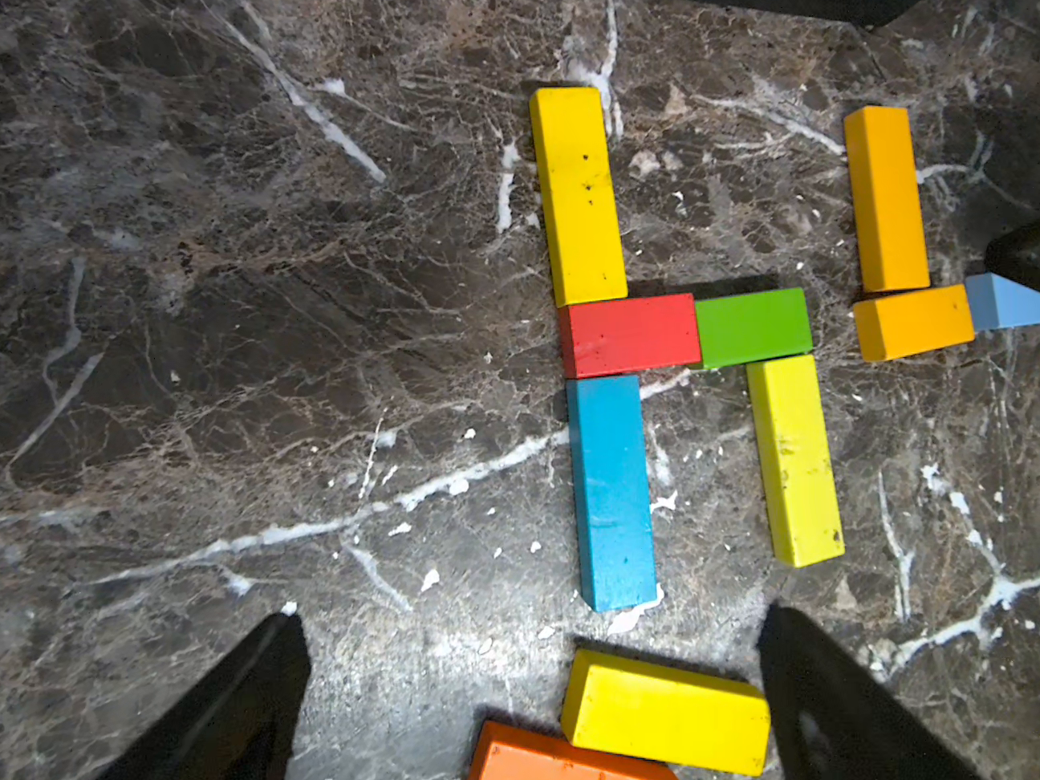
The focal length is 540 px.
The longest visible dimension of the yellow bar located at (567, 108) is 8.9 centimeters.
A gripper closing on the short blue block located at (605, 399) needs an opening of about 3.2 centimeters.
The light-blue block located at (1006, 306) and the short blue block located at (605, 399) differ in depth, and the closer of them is the short blue block.
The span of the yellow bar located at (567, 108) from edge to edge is 3.2 centimeters.
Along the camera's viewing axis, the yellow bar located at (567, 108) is 23.8 centimeters out.
